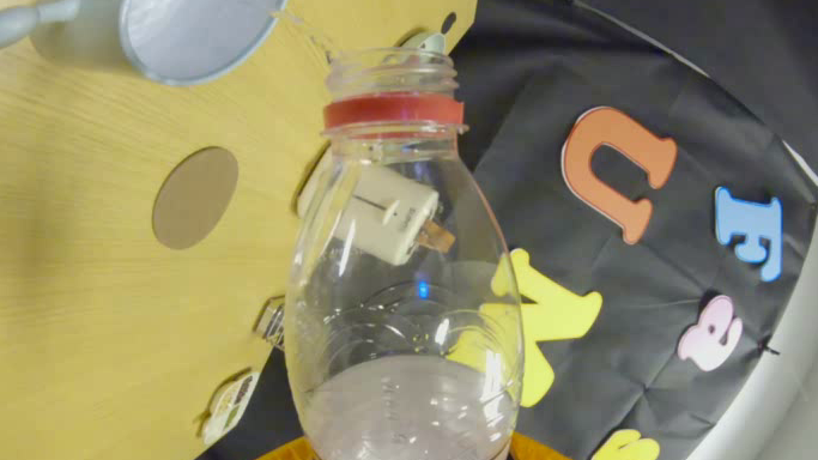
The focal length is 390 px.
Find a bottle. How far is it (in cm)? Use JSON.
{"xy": [404, 315], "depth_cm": 8.6}
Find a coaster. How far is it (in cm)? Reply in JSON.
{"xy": [195, 198], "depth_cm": 32.8}
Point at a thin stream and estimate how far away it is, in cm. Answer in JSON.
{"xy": [306, 30], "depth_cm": 30.4}
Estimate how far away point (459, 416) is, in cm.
9.0
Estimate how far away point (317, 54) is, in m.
0.355
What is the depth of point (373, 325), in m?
0.087
